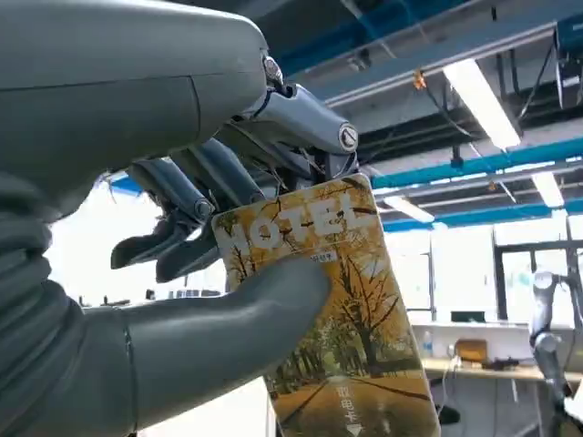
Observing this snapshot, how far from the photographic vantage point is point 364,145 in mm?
3898

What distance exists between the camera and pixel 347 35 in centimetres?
238.0

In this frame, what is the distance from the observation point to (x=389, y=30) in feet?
7.225

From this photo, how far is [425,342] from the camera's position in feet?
8.563

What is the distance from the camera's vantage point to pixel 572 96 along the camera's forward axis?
174.7 centimetres

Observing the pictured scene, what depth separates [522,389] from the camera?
2.007 m

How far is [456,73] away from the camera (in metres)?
2.374

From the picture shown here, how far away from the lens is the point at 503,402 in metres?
2.067

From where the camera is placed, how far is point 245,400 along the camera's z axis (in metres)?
0.546
